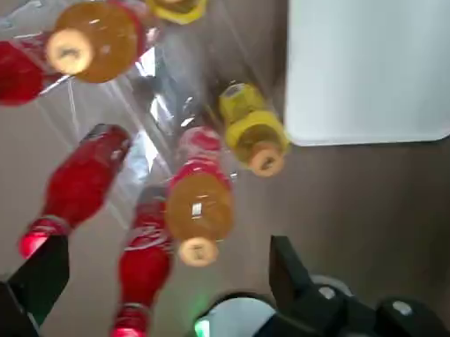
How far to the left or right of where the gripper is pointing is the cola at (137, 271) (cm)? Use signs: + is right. -4.0
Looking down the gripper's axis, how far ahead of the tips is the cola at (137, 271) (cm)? 13.3
